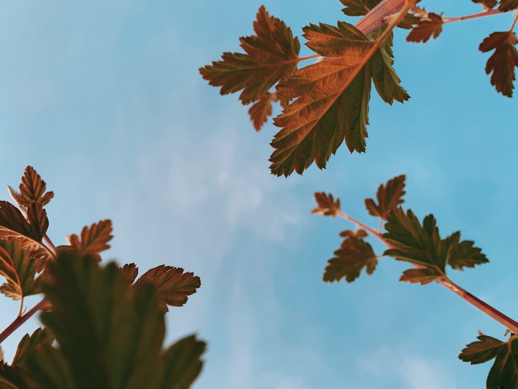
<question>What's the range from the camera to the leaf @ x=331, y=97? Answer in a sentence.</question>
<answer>Seen from the camera, the leaf @ x=331, y=97 lies at a depth of 18.4 cm.</answer>
